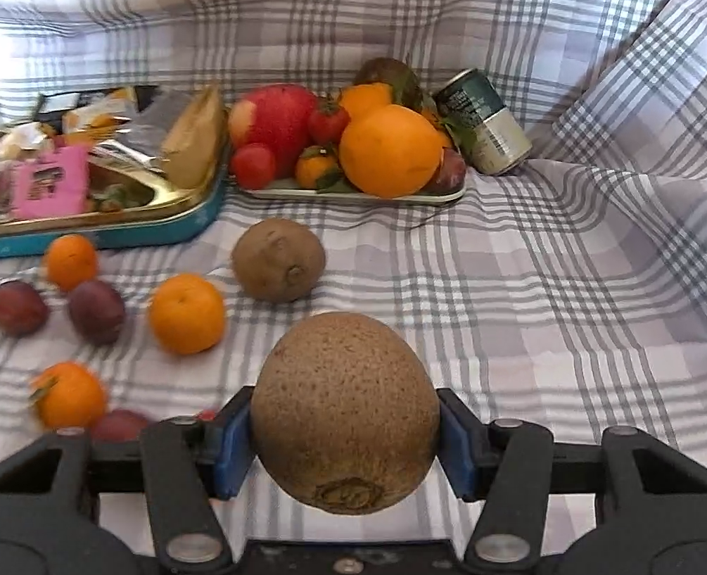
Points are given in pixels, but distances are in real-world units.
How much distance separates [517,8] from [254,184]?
26.8 centimetres

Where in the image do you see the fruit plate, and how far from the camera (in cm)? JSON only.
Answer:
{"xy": [269, 192], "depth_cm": 38.9}

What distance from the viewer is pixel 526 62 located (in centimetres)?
42.1

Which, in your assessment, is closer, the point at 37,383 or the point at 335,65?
the point at 37,383

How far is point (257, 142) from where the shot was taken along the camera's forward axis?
380 mm

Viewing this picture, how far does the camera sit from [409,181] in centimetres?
35.8

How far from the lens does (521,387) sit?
0.262 metres

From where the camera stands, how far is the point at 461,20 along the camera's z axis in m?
0.417

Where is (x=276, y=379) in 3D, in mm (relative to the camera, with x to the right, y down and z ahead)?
(-18, 21, 117)

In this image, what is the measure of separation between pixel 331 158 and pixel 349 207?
0.040 m

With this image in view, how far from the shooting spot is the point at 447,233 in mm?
364

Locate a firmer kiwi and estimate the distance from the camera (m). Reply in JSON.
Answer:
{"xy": [344, 410], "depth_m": 0.109}

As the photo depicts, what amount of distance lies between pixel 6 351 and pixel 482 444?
30.3 cm

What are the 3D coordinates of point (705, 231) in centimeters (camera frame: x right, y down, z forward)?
(19.7, -3.0, 24.5)

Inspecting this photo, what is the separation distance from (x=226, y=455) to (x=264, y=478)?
14.4 cm

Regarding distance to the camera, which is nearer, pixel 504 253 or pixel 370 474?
pixel 370 474

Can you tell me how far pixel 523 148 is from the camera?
1.432 ft

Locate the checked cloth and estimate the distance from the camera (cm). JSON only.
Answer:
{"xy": [585, 301], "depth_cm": 31.3}

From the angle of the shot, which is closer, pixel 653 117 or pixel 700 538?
pixel 700 538

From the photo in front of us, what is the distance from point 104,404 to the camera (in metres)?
0.238
